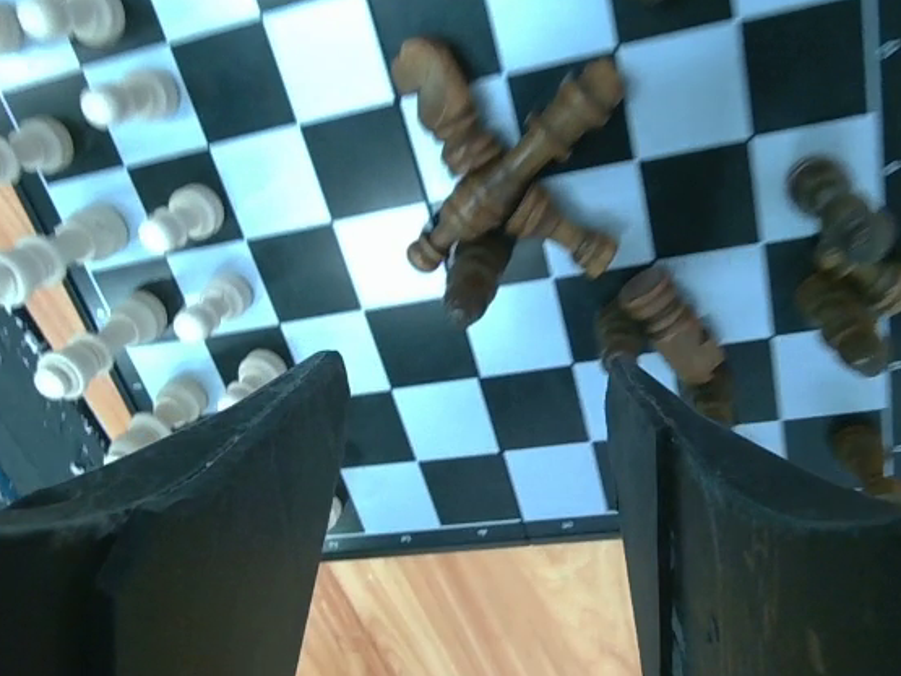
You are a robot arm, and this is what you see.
### What is the projected distance from the fingertips to the board near column 314, row 47 along the approach direction?
99mm.

### left or right of the gripper, the board near column 314, row 47?
Left.

